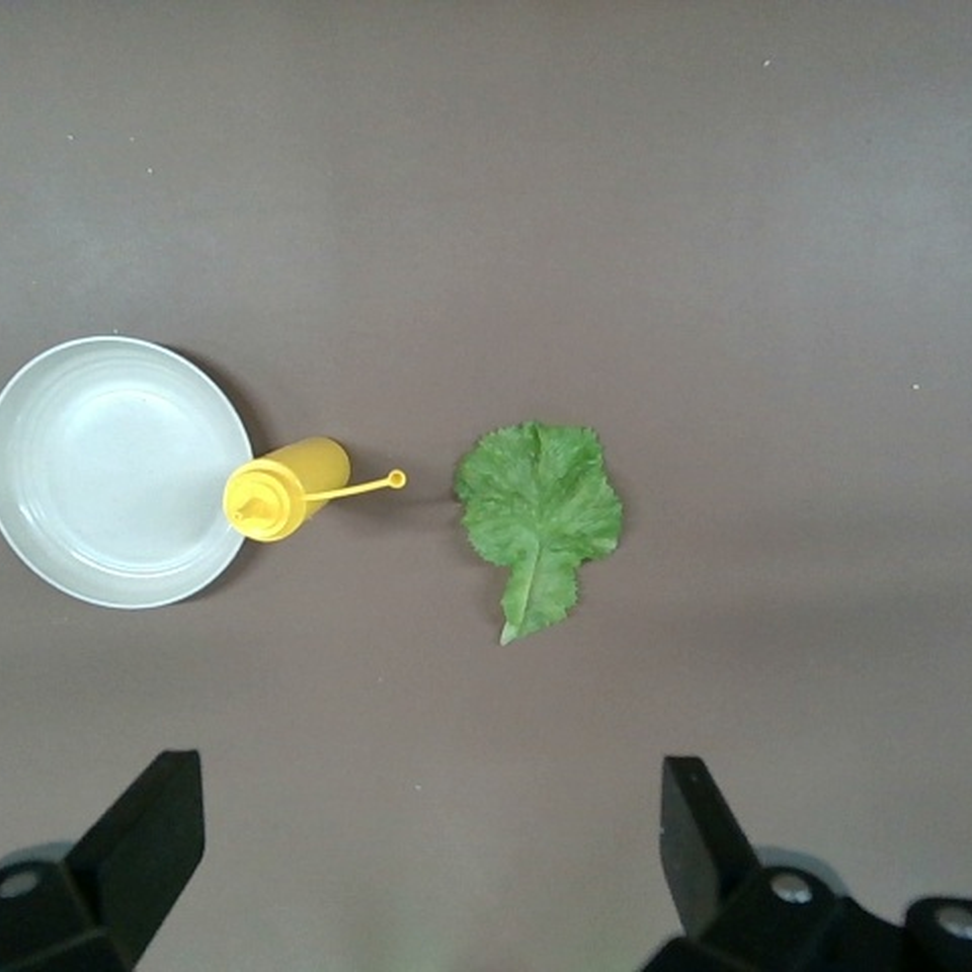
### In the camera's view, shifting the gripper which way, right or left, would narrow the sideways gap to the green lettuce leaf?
right

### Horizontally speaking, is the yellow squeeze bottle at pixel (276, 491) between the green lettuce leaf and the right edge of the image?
no

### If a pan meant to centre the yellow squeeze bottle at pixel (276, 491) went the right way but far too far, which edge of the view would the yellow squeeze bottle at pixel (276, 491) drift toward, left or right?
right

